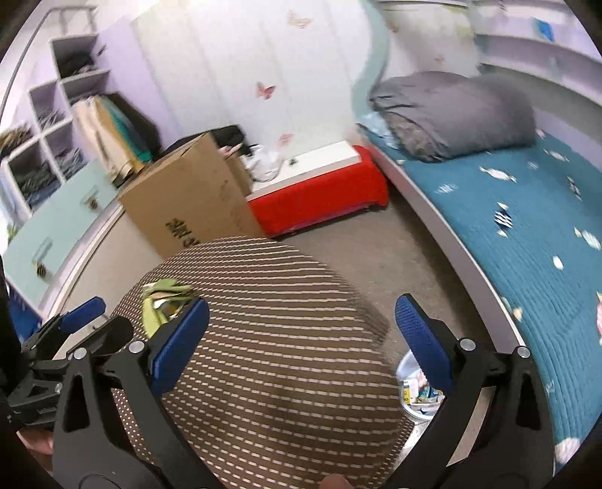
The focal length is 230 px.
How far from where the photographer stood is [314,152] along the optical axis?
4.714 feet

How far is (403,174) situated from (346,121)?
65.5 centimetres

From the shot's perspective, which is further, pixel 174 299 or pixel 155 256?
pixel 155 256

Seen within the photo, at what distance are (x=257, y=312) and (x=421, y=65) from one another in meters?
1.69

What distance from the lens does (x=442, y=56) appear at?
1025mm

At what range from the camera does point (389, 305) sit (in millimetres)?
937

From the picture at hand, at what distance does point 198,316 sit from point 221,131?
52.62 inches

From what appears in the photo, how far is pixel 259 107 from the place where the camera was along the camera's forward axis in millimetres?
1277

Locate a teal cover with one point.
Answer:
[527,241]

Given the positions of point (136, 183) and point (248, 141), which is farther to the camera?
point (248, 141)

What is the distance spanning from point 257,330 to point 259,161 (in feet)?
3.82

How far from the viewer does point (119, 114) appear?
83.9 centimetres

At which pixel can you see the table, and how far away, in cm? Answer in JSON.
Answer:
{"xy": [286, 339], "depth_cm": 23.8}

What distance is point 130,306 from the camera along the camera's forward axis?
37.7 cm

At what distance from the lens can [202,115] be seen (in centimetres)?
125.3

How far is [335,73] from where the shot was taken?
1.17 meters

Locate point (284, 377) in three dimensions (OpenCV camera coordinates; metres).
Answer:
(-0.018, 0.148, 0.204)

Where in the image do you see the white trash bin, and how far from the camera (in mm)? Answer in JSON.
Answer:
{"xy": [416, 391], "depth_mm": 577}

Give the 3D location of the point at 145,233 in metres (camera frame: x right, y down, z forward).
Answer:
(-0.751, 0.006, 0.927)

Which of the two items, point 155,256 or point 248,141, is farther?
point 248,141
